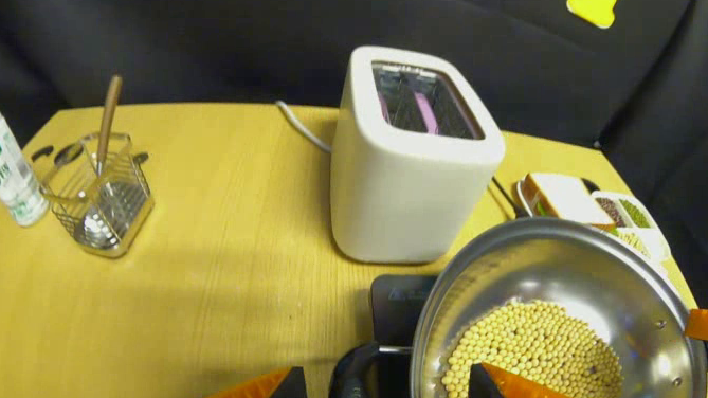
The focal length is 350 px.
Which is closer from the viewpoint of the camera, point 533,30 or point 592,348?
point 592,348

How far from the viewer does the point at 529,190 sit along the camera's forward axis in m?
0.44

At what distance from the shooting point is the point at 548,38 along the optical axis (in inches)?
22.58

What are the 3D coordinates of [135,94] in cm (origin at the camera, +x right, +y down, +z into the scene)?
(-44.0, -24.1, 54.8)

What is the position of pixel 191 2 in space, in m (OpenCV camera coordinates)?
(-0.285, -0.380, 0.435)

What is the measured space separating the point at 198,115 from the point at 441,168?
0.44 m

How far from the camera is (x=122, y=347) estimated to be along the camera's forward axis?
0.23 m

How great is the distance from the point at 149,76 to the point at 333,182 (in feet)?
1.57

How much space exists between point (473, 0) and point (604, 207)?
1.589 feet

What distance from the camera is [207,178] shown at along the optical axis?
0.41 m

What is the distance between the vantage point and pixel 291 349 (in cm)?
26.6

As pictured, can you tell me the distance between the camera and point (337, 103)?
67.1cm

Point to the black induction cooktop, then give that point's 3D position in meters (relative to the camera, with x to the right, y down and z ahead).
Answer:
[399,297], at (0.037, 0.093, 0.266)

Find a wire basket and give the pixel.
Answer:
[102,197]

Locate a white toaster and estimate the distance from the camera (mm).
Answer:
[409,159], 247 mm

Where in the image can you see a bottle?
(7,165)

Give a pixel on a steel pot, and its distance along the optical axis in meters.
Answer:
[557, 288], 0.257 meters

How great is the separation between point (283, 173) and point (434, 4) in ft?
1.44

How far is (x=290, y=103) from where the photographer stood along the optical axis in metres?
0.65

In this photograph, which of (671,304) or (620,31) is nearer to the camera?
(671,304)

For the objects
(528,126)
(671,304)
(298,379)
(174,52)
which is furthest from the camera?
(528,126)

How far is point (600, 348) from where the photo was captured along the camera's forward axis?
22.2 centimetres
